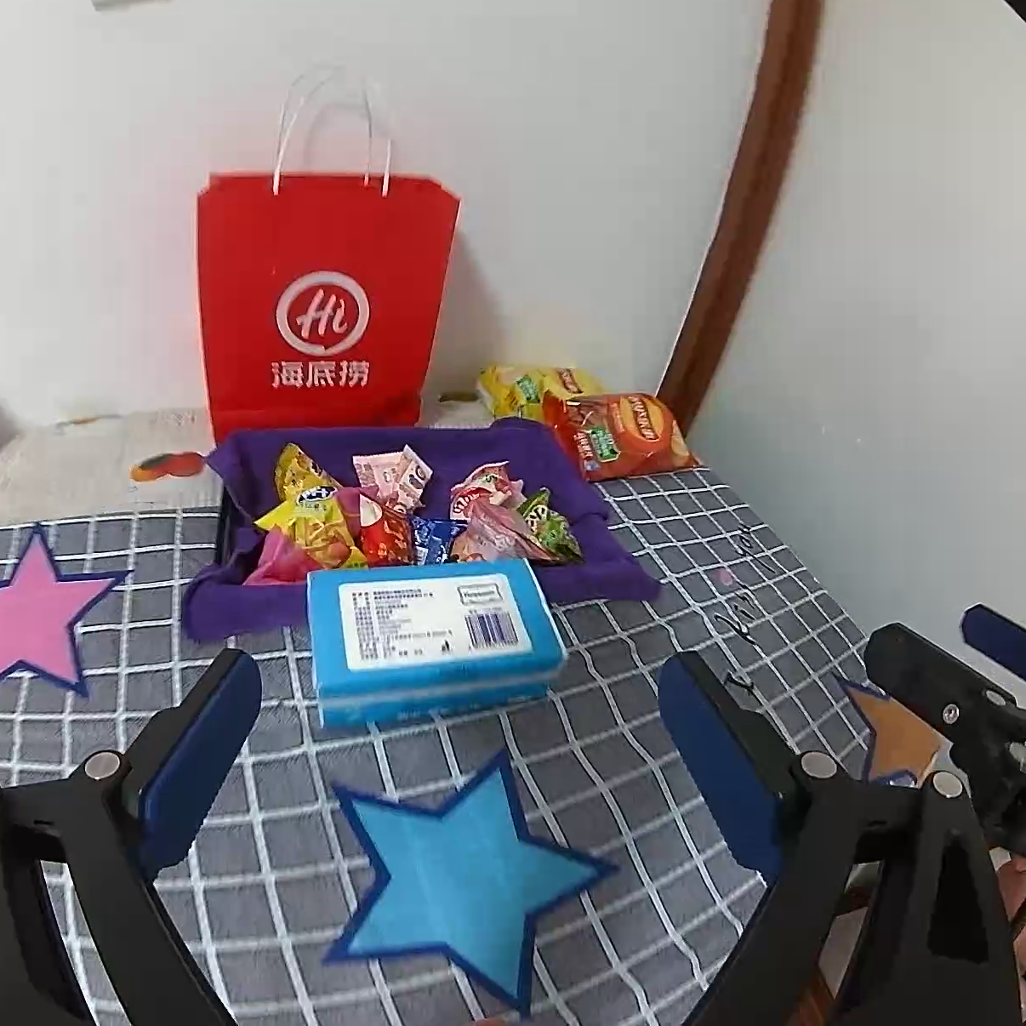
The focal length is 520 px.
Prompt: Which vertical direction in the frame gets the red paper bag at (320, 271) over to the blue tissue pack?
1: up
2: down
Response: 2

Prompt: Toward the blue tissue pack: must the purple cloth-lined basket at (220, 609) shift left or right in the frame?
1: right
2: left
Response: 1

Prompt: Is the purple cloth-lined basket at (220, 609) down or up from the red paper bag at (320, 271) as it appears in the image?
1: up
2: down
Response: 2

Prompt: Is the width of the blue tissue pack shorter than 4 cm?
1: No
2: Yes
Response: 1

